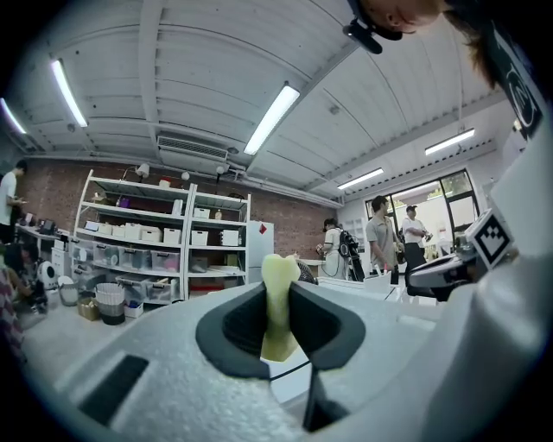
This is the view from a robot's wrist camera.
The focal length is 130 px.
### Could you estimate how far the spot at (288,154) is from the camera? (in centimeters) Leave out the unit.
263.0

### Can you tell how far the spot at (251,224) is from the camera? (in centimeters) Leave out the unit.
235.7

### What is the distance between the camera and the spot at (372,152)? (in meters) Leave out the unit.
2.274

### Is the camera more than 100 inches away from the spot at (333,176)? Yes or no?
yes

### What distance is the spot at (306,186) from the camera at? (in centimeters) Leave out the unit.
402.4

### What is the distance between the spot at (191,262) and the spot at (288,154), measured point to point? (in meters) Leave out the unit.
2.704

